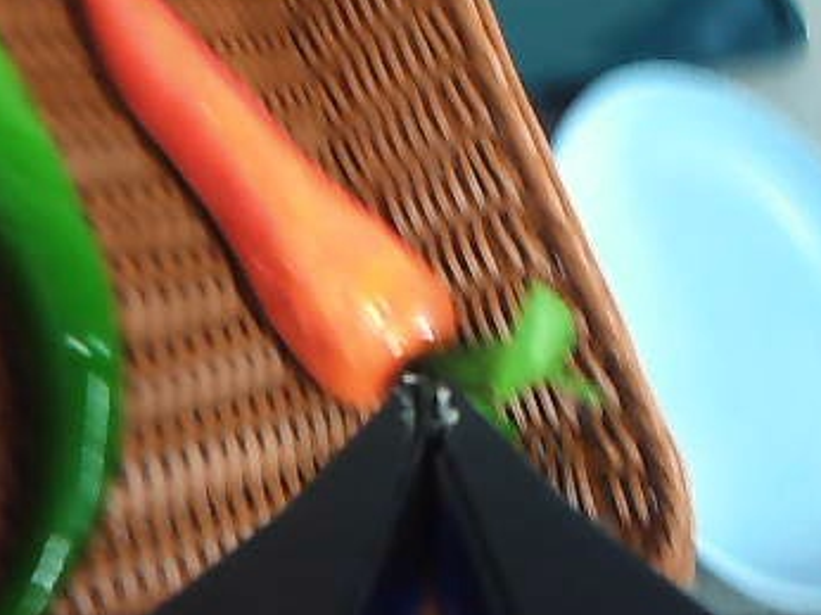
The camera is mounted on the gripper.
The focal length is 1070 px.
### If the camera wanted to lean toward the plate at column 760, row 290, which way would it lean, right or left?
right

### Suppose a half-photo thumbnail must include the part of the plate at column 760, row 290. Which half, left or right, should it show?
right

